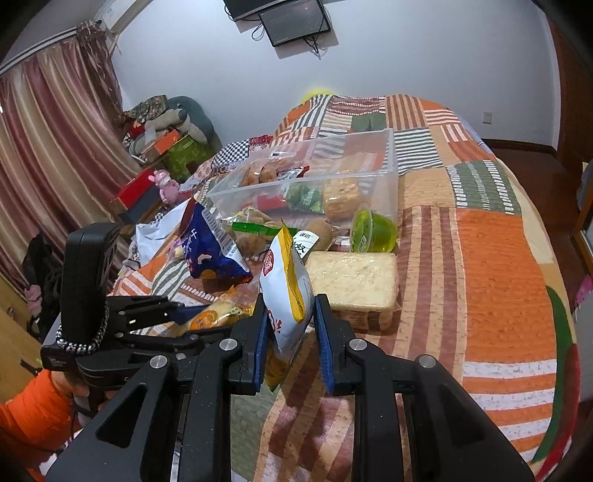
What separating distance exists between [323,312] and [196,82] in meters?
1.993

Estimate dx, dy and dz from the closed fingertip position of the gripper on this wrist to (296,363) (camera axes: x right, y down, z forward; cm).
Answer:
(0.4, 5.1, 2.6)

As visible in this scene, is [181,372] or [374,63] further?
[374,63]

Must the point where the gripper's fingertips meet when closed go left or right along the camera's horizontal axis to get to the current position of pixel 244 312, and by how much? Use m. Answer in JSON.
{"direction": "left", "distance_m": 0.040}

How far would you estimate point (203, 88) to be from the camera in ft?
4.626

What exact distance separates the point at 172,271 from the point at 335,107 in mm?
680

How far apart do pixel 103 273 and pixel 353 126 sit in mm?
677

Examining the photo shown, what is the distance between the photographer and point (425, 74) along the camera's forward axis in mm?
982

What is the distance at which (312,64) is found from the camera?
1165 millimetres

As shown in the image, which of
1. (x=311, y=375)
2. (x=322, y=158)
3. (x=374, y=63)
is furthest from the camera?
(x=374, y=63)

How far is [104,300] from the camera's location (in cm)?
12.9

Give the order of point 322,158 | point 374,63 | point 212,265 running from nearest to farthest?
1. point 212,265
2. point 322,158
3. point 374,63

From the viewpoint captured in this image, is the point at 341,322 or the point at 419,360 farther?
the point at 341,322

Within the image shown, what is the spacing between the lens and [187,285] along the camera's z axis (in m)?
0.284

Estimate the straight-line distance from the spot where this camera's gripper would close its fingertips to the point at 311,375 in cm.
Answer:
6.0

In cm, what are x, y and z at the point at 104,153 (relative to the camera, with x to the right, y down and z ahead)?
(-149.6, -74.7, 128.3)

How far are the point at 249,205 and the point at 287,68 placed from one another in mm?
1476

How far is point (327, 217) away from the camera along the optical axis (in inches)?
10.53

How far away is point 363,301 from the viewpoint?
0.147 metres

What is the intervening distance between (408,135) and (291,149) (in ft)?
1.145

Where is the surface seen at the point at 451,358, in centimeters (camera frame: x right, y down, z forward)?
(11.3, 7.8, 11.6)

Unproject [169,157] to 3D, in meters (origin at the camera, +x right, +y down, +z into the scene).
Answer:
(-0.877, -0.647, 1.418)

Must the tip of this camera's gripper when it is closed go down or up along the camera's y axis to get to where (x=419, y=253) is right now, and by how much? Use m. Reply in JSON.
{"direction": "up", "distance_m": 0.030}

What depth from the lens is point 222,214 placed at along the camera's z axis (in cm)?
33.4

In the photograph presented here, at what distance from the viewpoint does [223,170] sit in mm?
1095

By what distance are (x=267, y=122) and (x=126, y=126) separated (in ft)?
4.510
